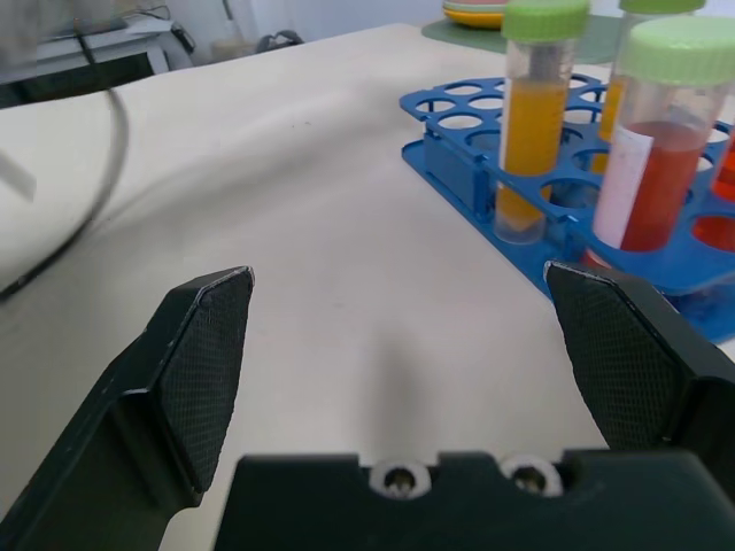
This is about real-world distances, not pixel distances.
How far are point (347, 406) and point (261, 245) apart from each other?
0.429 ft

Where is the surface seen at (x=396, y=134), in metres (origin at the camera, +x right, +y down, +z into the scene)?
(0.028, -0.116, 0.374)

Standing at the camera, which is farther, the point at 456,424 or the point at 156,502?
the point at 456,424

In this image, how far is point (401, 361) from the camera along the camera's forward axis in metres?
0.19

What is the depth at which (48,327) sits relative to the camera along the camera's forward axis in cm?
23.4

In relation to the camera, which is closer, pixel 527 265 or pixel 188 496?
pixel 188 496

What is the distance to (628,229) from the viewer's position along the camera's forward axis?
164 mm

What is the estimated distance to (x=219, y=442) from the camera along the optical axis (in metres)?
0.08

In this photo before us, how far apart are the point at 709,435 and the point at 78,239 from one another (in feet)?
1.11

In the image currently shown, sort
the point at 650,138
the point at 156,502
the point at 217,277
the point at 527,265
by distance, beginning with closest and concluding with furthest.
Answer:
the point at 156,502, the point at 217,277, the point at 650,138, the point at 527,265

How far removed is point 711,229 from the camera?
187mm

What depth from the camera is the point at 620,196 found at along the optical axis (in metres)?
0.16

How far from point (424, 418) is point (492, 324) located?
5.8 cm

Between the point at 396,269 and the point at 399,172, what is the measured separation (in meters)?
0.11

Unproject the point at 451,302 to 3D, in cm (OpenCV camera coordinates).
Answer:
(4.3, 1.3, 21.7)

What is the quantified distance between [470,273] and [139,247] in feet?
0.66

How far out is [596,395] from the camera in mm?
82

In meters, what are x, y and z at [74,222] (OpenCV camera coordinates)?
(-0.203, -0.038, 0.318)

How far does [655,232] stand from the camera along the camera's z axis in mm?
162

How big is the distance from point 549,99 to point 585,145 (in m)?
0.05

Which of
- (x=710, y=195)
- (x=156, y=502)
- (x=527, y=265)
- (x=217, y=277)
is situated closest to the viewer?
(x=156, y=502)

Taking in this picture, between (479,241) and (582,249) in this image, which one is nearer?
(582,249)

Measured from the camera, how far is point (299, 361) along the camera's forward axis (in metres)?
0.20
